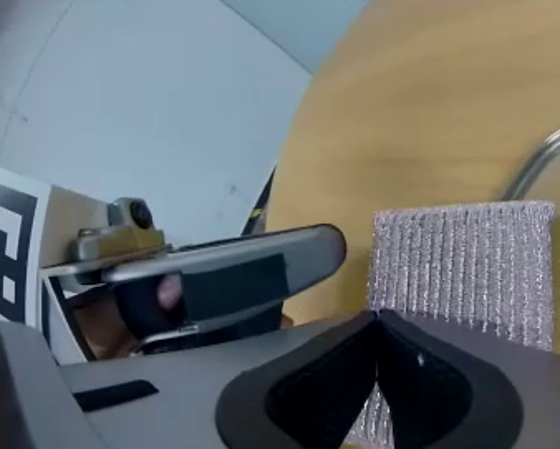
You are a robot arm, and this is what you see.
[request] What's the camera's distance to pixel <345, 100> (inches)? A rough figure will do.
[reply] About 12 in.
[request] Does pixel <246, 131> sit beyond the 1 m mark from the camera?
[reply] yes
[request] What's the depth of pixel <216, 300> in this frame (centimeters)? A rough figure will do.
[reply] The camera is 10 cm from pixel <216, 300>.
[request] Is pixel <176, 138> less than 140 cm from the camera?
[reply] no
